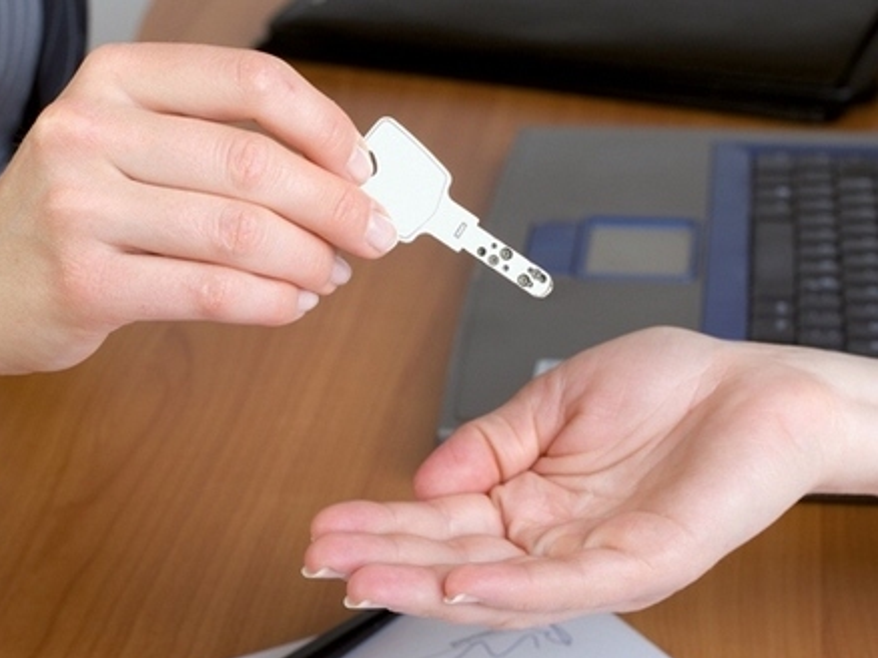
Based on the photo, the length of the key head at (405,177) is estimated at 34 millimetres.
Judging from the image, the white key at (435,207) is about 68 millimetres long.
Measured across, the white key at (435,207) comes to 24 millimetres.
The distance of the white key at (435,207) from the key head at (405,177) is about 12 millimetres.
Relative to the camera, the white key at (435,207) sits at a depth of 747 millimetres.
